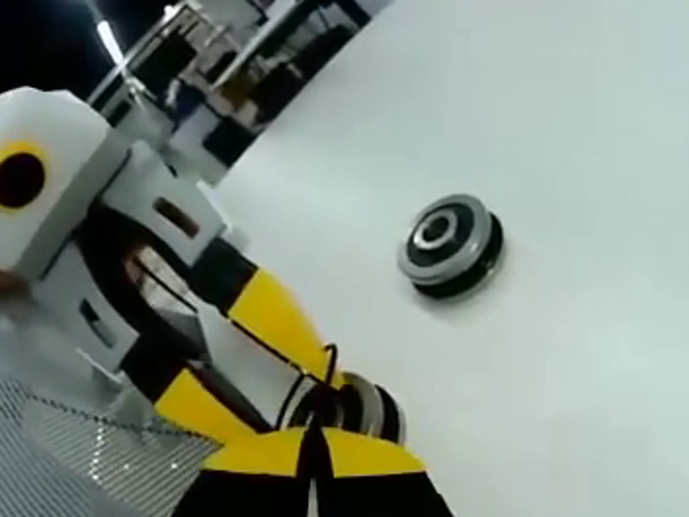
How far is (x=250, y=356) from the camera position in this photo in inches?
9.21

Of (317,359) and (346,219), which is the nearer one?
(317,359)

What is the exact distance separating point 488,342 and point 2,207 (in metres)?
0.18

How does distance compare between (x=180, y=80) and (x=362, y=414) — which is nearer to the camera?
(x=362, y=414)

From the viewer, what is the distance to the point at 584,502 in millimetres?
81

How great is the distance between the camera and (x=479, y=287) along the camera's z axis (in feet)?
0.50

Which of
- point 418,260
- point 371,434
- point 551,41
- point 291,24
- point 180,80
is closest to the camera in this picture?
point 371,434

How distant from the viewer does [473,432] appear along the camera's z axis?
11.9 centimetres

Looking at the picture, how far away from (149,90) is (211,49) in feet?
2.70

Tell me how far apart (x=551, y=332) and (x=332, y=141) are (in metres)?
0.28

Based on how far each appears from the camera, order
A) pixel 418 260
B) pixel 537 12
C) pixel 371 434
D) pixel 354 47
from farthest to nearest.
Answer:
pixel 354 47 → pixel 537 12 → pixel 418 260 → pixel 371 434

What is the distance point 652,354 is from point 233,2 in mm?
4681

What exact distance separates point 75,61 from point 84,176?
4.63 meters

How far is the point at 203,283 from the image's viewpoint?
0.462ft

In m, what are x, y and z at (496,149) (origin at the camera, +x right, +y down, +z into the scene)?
(0.078, -0.054, 0.194)

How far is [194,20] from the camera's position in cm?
362.3

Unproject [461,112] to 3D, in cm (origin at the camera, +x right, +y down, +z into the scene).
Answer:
(7.4, -9.0, 23.8)

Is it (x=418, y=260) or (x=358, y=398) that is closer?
(x=358, y=398)

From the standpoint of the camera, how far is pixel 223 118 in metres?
3.32

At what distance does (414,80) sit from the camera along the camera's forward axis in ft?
1.04

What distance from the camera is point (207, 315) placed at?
12.32 inches

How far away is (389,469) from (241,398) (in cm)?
7.7

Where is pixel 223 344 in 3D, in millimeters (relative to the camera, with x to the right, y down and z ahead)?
(-80, 59, 265)
